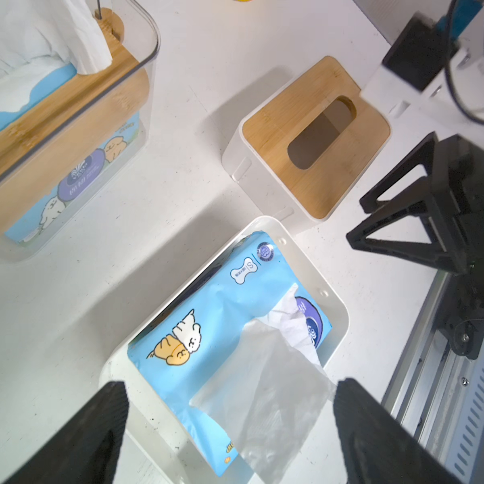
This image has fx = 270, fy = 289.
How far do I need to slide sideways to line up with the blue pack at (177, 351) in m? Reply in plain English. The lateral move that lines the hand up with the blue pack at (177, 351) is 0.037 m to the left.
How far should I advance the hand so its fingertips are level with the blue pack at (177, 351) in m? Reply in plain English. Looking down the gripper's axis, the fingertips are behind the blue pack at (177, 351) by 0.067 m.
